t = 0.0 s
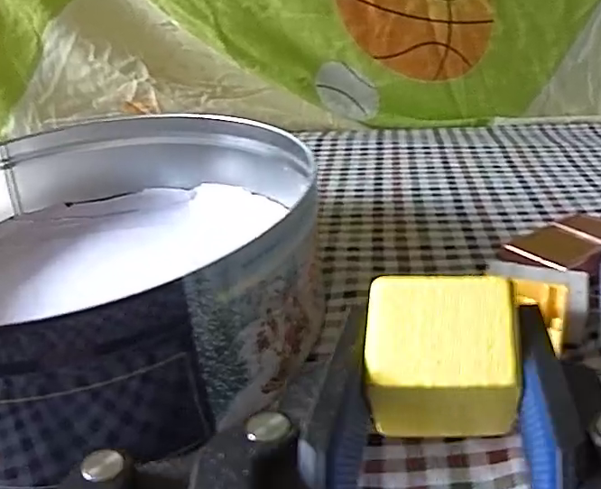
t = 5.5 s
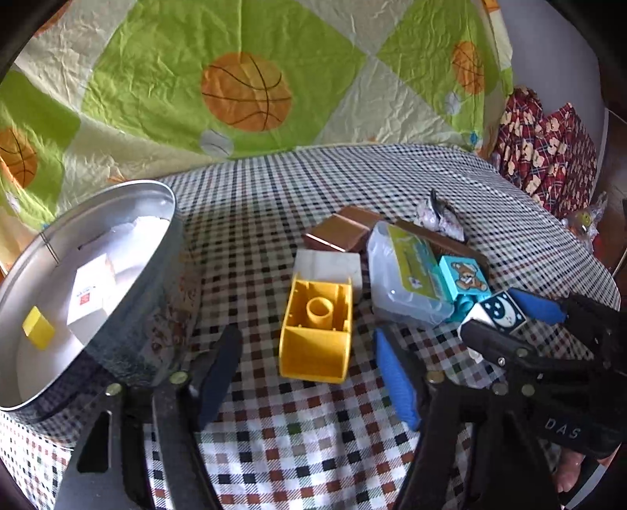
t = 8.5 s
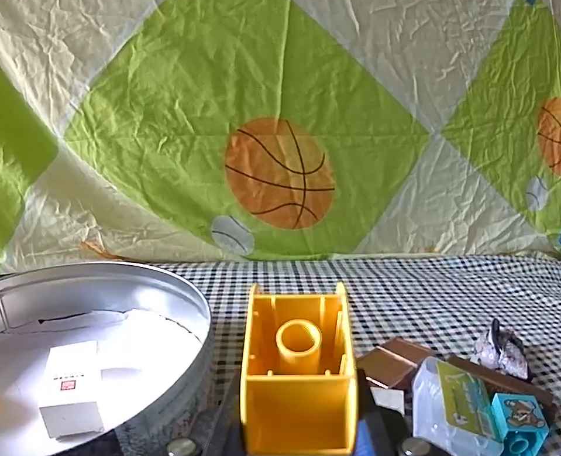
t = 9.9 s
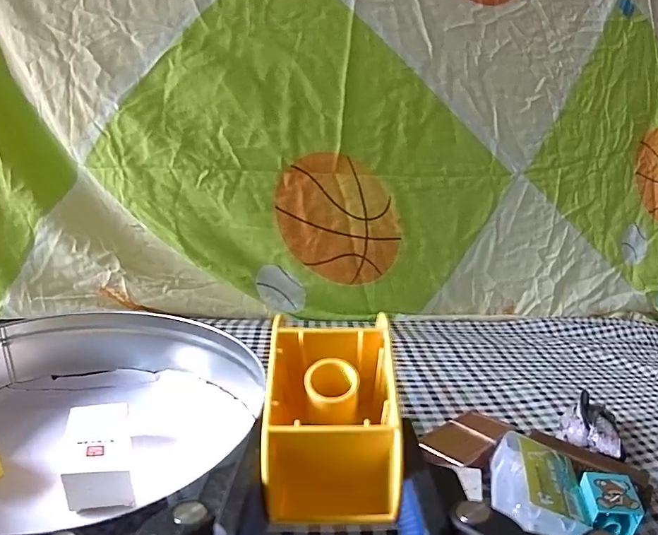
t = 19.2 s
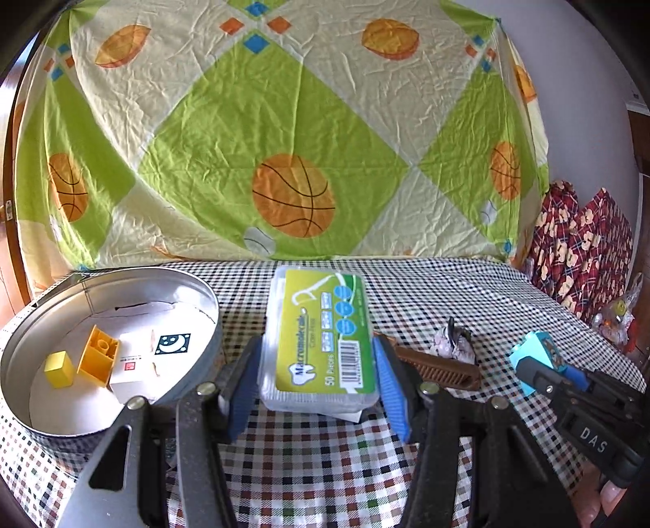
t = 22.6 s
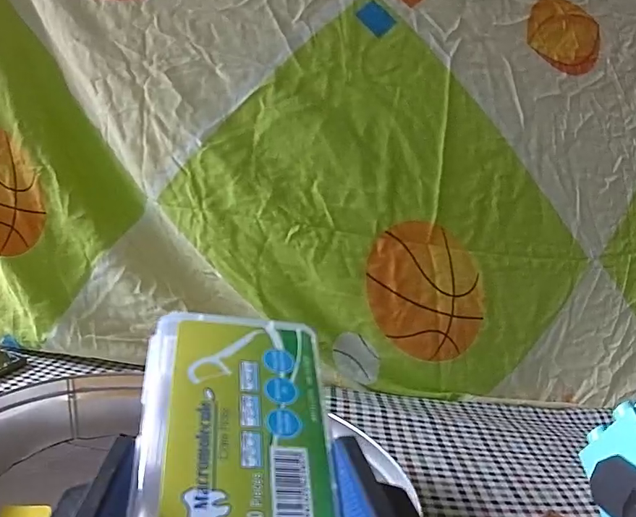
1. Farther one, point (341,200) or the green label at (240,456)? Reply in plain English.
Out of point (341,200) and the green label at (240,456), the one further from the camera is point (341,200).
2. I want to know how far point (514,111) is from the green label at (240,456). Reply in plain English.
A straight line from point (514,111) to the green label at (240,456) would be 51.8 cm long.
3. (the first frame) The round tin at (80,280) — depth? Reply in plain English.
The z-distance from the camera to the round tin at (80,280) is 29.8 cm.
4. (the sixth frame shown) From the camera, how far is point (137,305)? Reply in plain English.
The range from the camera to point (137,305) is 48.1 cm.
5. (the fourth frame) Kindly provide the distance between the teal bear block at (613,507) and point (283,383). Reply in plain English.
A string stretched from the teal bear block at (613,507) to point (283,383) would measure 19.3 cm.
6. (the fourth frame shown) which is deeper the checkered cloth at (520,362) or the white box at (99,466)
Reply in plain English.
Comparing how far the checkered cloth at (520,362) and the white box at (99,466) are from the camera, the farther is the checkered cloth.
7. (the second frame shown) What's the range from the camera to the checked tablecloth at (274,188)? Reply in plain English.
The depth of the checked tablecloth at (274,188) is 31.0 cm.
